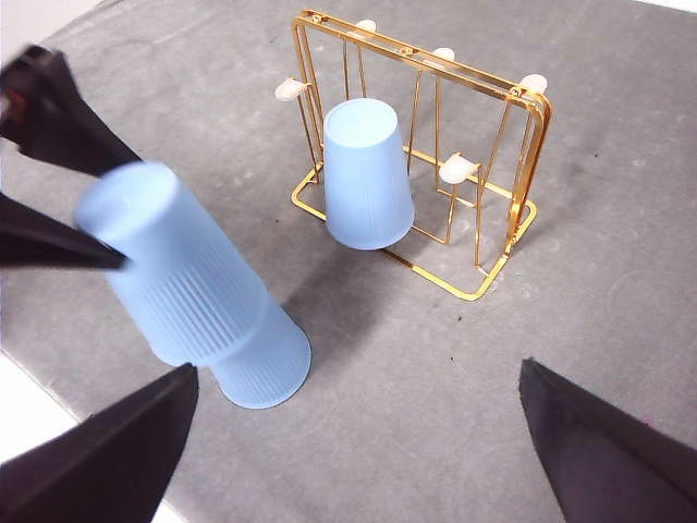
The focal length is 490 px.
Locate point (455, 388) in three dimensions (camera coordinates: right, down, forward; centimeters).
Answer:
(8.0, 10.5, 40.0)

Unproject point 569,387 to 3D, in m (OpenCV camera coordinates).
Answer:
(0.045, 0.027, 0.104)

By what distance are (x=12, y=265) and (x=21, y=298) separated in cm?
33.3

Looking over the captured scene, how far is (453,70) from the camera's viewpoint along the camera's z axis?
1.264 ft

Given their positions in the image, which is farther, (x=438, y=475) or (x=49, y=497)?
(x=438, y=475)

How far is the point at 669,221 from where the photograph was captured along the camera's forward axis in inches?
18.20

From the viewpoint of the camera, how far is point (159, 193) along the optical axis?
25.3 centimetres

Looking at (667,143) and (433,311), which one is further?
(667,143)

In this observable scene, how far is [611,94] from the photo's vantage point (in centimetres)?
56.1

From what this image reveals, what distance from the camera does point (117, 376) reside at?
1.445ft

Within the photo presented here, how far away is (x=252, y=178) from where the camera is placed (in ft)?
1.824

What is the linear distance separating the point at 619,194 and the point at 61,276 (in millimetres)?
569

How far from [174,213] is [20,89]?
0.111 m

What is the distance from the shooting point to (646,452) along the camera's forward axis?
0.079m

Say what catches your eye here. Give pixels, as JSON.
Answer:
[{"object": "gold cup holder", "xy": [524, 141]}]

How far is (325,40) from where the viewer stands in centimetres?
68.1

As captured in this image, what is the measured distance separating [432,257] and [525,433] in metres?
0.173

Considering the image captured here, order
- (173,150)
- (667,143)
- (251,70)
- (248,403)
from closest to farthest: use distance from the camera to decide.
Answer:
(248,403), (667,143), (173,150), (251,70)
